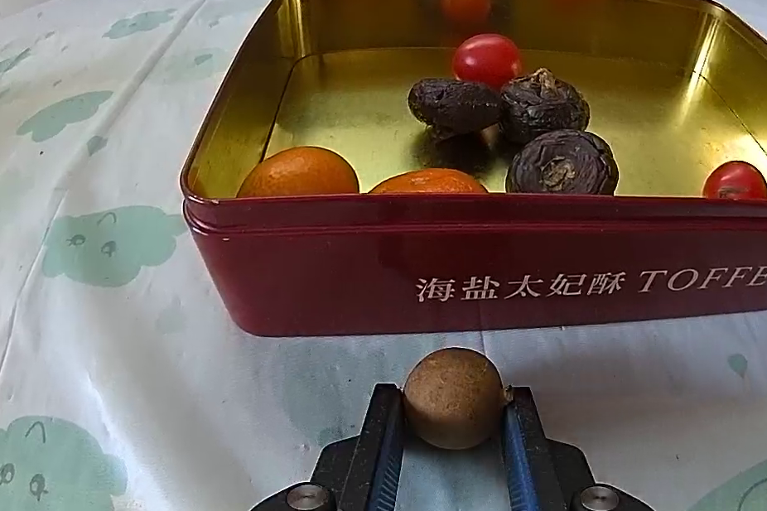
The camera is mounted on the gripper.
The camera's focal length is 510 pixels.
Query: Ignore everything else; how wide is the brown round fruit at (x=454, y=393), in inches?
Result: 0.9 inches
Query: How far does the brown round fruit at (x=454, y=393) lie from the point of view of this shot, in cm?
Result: 11.1 centimetres
